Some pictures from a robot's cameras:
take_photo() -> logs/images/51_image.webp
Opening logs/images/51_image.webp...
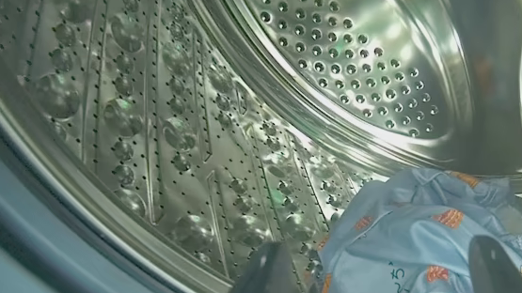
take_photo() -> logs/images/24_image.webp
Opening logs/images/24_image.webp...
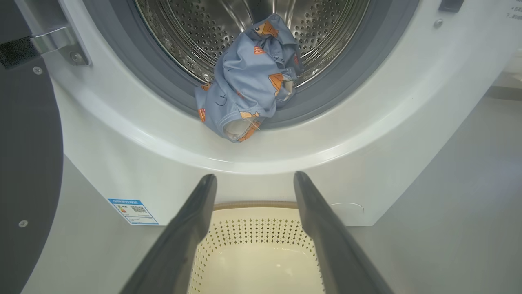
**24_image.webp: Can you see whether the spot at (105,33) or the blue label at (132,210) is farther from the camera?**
blue label at (132,210)

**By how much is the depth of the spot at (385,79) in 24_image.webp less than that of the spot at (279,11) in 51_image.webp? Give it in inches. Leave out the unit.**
7.1

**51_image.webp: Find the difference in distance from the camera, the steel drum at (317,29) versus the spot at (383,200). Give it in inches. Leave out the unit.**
4.3

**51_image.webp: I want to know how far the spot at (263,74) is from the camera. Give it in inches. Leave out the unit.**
17.2

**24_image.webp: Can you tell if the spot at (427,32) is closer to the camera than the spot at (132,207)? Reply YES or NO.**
YES

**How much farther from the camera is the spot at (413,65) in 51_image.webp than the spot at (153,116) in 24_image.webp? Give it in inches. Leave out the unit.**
5.0

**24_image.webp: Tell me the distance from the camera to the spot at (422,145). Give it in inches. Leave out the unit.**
11.3

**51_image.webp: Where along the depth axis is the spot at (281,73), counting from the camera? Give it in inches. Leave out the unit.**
17.3

